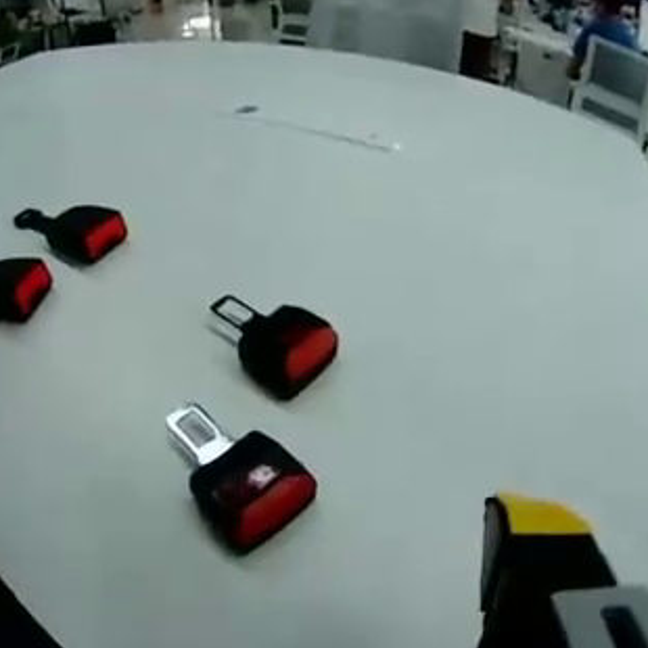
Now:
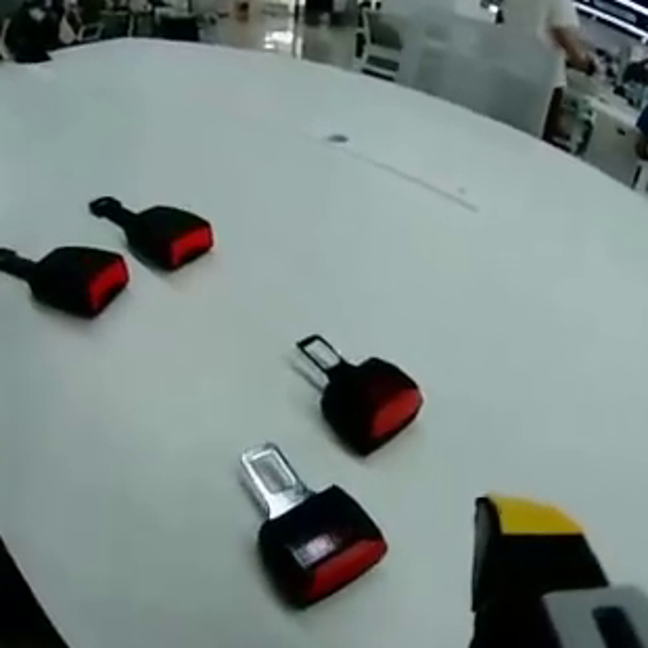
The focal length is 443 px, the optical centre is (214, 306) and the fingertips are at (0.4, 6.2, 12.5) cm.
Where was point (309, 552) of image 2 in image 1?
[237, 495]
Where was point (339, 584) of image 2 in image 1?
[277, 525]
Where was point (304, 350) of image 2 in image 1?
[217, 311]
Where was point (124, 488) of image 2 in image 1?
[68, 467]
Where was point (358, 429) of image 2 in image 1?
[276, 375]
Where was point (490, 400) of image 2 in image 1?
[414, 329]
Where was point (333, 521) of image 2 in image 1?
[258, 464]
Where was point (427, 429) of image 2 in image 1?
[349, 366]
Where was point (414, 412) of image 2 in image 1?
[333, 350]
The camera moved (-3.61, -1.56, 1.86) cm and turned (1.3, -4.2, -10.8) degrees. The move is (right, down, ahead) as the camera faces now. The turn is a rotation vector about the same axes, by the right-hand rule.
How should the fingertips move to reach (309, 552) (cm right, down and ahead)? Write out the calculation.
In image 1: (237, 495)
Lens distortion: too large to triangulate
Depth by eye ≈ 17.3 cm
Right of the camera ≈ 4.2 cm
Down from the camera ≈ 11.0 cm
Offset = (right, down, depth) - fingertips = (4.2, 11.0, 17.3) - (0.4, 6.2, 12.5) = (3.8, 4.8, 4.8) cm
Is that point where the fingertips would close? no
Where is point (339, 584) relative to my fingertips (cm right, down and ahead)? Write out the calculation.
In image 1: (277, 525)
Lens distortion: too large to triangulate
Depth by eye ≈ 16.8 cm
Right of the camera ≈ 5.7 cm
Down from the camera ≈ 12.7 cm
Offset = (right, down, depth) - fingertips = (5.7, 12.7, 16.8) - (0.4, 6.2, 12.5) = (5.3, 6.5, 4.3) cm
Is that point where the fingertips would close? no
